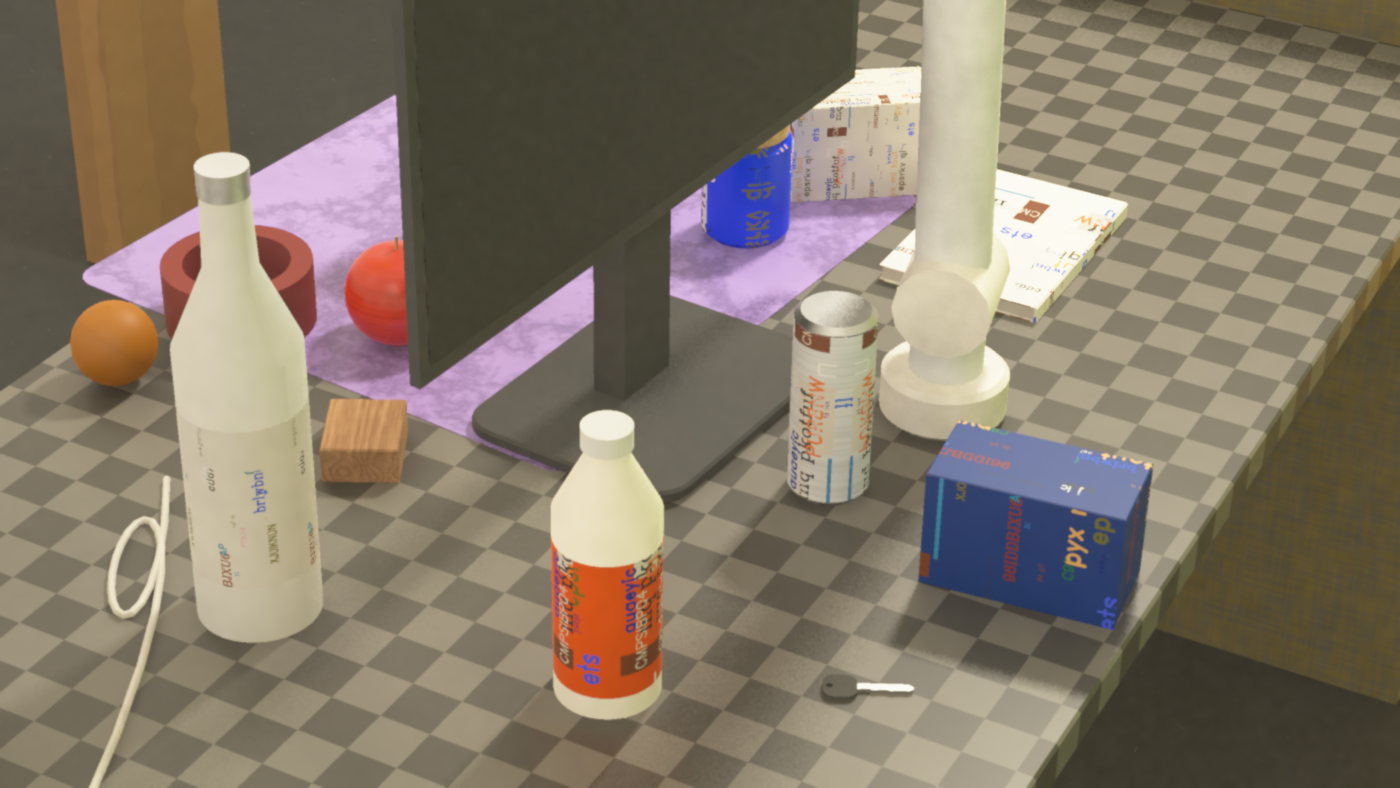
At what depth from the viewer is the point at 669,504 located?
5.732 ft

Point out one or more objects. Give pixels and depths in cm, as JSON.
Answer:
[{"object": "monitor", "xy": [596, 180], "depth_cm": 169.0}, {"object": "ball", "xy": [114, 343], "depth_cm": 181.8}]

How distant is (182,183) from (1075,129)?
59.98 inches

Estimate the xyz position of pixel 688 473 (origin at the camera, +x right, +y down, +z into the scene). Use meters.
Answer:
(-0.007, 0.052, 1.758)

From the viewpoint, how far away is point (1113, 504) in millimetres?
1612

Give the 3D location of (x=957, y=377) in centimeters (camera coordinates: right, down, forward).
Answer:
(17.2, -1.1, 180.6)

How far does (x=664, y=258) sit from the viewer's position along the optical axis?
1.817 meters

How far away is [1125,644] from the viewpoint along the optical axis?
5.358 ft

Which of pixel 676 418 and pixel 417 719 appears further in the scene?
pixel 676 418

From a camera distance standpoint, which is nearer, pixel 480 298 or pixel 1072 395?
pixel 480 298

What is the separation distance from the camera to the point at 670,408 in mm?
1823

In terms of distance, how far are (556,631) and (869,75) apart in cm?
70.1

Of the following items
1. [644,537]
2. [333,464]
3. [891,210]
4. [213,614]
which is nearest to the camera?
[644,537]

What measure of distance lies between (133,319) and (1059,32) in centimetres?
91.7

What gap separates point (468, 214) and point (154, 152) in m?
1.835

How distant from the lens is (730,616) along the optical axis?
1648 mm

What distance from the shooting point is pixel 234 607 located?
1606mm

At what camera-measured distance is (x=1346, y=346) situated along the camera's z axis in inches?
99.12
